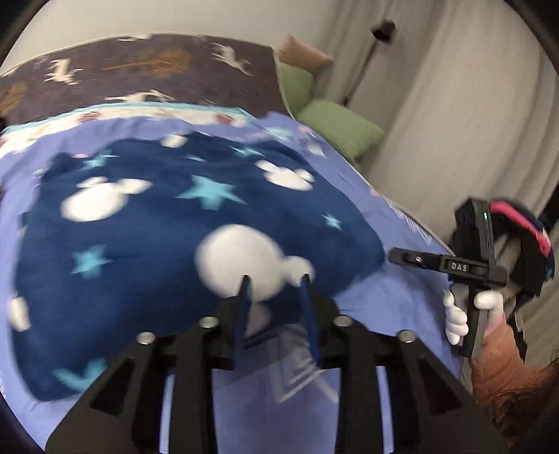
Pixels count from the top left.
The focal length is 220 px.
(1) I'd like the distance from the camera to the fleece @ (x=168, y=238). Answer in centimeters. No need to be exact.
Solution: 14 centimeters
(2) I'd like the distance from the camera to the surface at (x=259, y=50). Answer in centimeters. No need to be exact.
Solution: 103 centimeters
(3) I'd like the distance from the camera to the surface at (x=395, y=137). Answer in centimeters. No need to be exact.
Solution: 110 centimeters
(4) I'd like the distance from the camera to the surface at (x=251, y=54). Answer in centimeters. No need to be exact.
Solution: 101 centimeters
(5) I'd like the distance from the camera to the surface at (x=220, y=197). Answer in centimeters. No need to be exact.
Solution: 19 centimeters
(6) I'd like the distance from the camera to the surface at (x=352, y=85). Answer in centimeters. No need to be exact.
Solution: 121 centimeters
